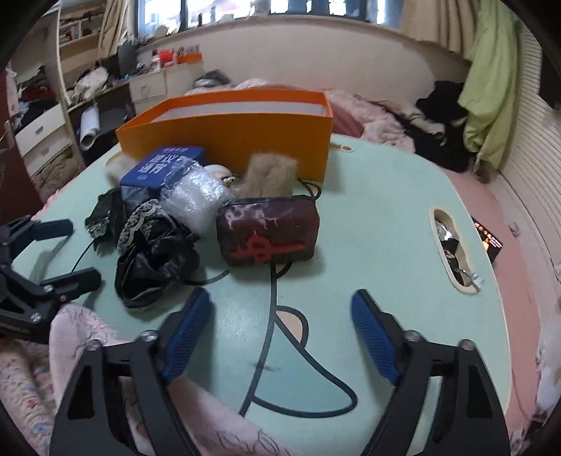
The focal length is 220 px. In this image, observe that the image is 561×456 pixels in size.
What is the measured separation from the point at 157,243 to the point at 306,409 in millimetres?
119

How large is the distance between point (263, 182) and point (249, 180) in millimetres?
11

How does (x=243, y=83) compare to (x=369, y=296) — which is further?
(x=243, y=83)

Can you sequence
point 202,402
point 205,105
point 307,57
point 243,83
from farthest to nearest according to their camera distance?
point 307,57, point 243,83, point 205,105, point 202,402

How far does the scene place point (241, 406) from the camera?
0.264ft

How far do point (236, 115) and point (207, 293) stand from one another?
0.467 ft

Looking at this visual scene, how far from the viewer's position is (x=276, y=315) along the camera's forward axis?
11.6cm

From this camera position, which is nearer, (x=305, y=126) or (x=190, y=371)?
(x=190, y=371)

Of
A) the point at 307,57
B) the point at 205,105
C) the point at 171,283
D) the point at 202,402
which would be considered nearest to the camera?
the point at 202,402

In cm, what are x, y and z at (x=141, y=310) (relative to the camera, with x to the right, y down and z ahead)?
(-8.7, 4.7, 11.1)

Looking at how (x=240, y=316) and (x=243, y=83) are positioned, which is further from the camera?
(x=243, y=83)

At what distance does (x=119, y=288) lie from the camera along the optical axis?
0.340 ft

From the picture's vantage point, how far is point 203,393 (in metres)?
0.08

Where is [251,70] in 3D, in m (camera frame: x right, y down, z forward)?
(-0.189, -1.124, 1.146)

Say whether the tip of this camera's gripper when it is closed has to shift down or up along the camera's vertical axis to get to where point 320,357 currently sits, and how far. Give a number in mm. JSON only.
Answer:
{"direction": "down", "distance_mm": 27}

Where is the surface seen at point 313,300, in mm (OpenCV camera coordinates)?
(20, 38, 123)

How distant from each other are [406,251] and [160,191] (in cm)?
18.9

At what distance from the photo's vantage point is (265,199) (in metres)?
0.12

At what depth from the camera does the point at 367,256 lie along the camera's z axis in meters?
0.14

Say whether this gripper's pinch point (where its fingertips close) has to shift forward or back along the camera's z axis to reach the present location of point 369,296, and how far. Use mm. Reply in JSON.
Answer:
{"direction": "back", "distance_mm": 29}

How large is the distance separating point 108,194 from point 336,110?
0.38 metres

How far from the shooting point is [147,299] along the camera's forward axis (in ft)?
0.34

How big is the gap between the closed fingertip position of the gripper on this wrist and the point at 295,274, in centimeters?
1.6

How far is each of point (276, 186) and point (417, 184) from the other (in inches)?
7.32

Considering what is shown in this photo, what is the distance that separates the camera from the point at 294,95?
244mm

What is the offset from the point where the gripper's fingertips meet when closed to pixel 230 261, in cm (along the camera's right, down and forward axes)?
(-3.1, -2.1, 0.1)

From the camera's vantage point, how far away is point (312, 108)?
9.93 inches
